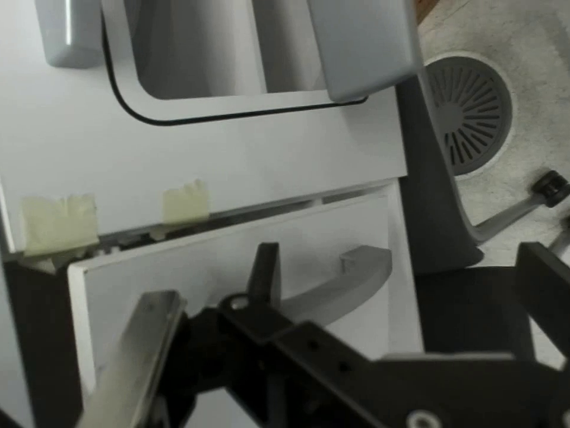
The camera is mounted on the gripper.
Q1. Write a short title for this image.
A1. Gripper at a white handled panel

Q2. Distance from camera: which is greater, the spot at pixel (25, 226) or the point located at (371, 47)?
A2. The point located at (371, 47) lies farther out.

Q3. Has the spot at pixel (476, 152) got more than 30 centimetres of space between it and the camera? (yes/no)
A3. Yes

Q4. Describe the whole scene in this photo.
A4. A dark robotic gripper is in front of a white panel with a curved pale handle. Above it is a white surface with a recessed opening, and pieces of yellowish tape are stuck along its edge. On the right, a speckled floor shows a round grey slotted cover and part of a chair-like base with a caster.

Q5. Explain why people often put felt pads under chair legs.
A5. Felt pads help keep chair legs from scratching the floor and make moving the chair quieter.

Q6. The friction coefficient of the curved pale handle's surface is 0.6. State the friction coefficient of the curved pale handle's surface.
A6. The friction coefficient of the handle's surface is 0.6.

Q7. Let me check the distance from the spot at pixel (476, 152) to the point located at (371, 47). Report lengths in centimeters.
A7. I'd say 65.4 centimetres.

